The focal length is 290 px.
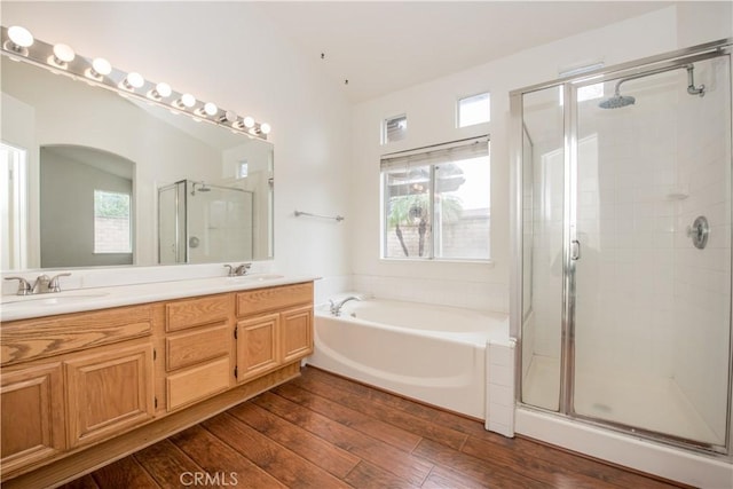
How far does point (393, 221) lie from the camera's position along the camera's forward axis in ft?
11.0

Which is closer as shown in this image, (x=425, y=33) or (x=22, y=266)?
(x=22, y=266)

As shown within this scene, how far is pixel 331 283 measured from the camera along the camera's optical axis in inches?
128

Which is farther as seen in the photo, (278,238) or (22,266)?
(278,238)

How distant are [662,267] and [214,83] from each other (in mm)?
3458

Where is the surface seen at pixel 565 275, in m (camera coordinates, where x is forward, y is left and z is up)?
(1.79, -1.22, -0.19)

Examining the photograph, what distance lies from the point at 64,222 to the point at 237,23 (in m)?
1.94

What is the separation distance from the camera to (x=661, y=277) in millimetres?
1970

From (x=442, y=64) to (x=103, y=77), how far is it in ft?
8.56

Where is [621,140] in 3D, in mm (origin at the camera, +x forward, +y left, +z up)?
(2055, -1795, 734)

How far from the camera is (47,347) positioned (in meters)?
1.15

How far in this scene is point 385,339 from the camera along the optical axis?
215 cm

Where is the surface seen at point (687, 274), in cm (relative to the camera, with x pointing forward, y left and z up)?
(178, -196, -18)

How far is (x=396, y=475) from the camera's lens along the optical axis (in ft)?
4.43

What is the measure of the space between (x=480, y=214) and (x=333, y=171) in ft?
5.36

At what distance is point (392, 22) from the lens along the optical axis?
8.04ft

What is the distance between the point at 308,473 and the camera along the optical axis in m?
1.36

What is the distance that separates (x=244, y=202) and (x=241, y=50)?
124cm

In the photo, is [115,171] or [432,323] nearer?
[115,171]

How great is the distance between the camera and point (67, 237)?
1.58 metres

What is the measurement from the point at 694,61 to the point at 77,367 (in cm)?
318

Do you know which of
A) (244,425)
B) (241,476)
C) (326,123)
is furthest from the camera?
(326,123)

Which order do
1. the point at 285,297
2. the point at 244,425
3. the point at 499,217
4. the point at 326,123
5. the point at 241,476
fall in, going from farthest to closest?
the point at 326,123 > the point at 499,217 > the point at 285,297 > the point at 244,425 > the point at 241,476
